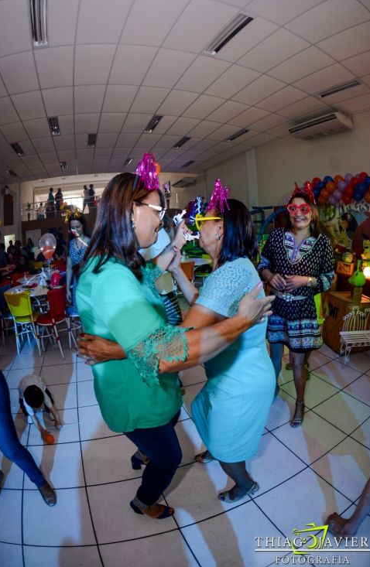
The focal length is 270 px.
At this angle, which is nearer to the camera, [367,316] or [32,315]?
[367,316]

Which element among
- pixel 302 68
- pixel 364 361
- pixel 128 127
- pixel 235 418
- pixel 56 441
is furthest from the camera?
pixel 128 127

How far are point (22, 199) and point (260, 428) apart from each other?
13.8 m

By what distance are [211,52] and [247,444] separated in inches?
177

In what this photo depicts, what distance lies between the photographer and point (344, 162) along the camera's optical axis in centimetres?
578

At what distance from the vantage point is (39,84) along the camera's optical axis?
3.96 m

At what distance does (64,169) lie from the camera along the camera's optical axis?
8841 millimetres

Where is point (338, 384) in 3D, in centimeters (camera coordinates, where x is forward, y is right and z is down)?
(258, 150, 99)

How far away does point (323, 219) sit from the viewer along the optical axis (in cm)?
622

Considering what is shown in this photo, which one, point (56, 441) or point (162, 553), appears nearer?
point (162, 553)

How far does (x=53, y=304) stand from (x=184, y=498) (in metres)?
2.79

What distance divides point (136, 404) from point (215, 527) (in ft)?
3.12

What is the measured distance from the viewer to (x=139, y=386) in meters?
1.03

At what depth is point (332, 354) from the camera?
10.5 feet

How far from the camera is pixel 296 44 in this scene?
3.44 metres

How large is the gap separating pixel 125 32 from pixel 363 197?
466cm

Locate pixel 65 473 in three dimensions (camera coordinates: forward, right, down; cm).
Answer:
(177, -79, 126)

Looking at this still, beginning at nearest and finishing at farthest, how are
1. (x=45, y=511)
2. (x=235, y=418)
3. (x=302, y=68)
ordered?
(x=235, y=418) < (x=45, y=511) < (x=302, y=68)

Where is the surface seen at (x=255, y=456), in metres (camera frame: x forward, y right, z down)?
(1.81, 0.48, 1.18)

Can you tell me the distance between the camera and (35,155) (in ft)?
23.2

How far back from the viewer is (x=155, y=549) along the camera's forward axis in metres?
1.32

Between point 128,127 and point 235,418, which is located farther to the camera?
point 128,127

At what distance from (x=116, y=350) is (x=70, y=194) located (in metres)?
21.4
